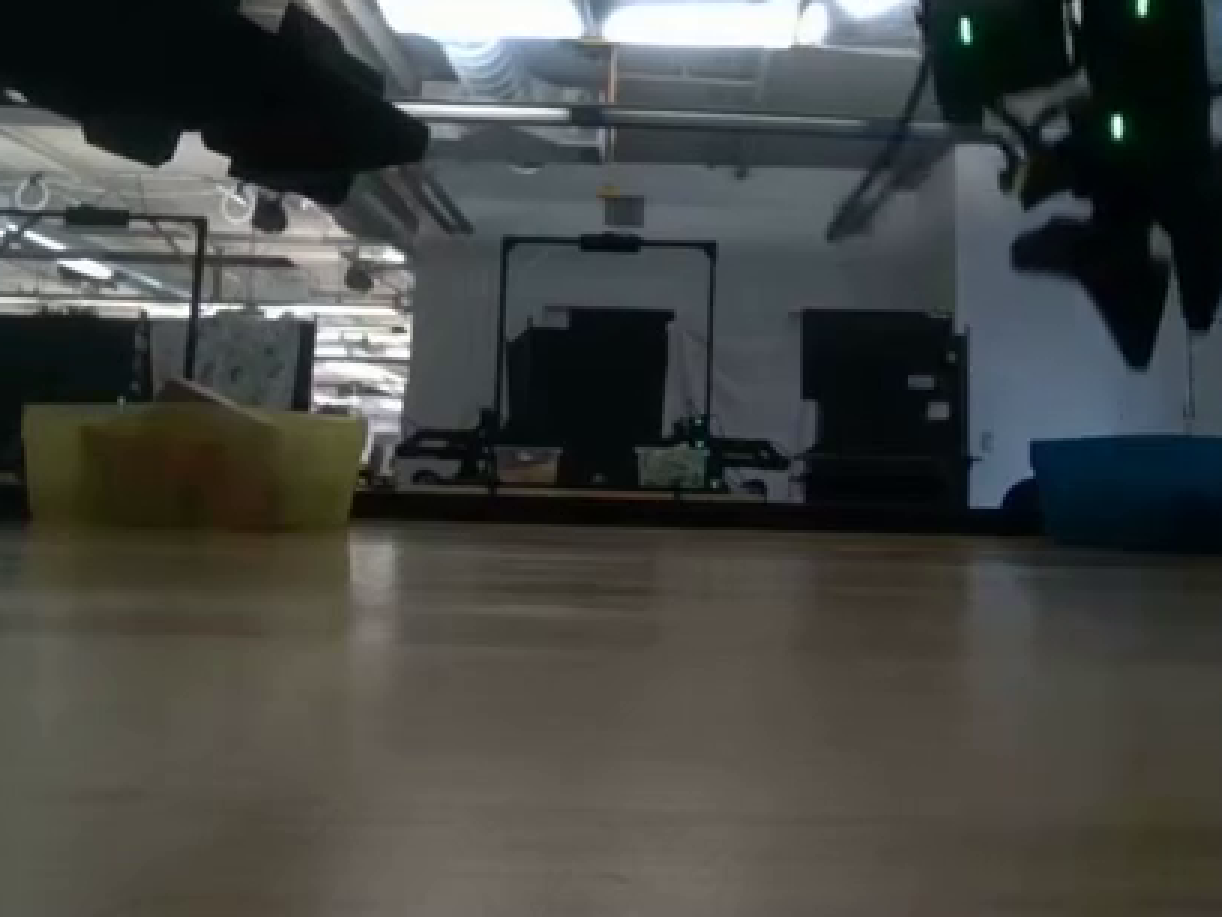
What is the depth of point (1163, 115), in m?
0.479
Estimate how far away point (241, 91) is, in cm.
25.9
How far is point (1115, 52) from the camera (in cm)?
48.1
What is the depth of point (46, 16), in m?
0.248
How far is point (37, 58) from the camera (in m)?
0.248
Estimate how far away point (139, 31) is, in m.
0.267
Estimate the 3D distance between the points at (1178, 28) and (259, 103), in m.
0.418
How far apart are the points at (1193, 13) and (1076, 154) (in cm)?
8.5
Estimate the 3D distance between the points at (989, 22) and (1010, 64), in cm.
2.4
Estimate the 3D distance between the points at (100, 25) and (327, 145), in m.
0.066
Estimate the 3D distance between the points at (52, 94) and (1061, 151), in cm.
46.7
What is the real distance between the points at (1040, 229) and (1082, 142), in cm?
6.8
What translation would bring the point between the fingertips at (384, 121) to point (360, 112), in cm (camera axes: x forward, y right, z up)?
2.1, -1.4, 0.8
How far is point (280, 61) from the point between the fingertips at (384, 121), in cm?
3.0
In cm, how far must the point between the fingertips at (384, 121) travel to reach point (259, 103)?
3.3
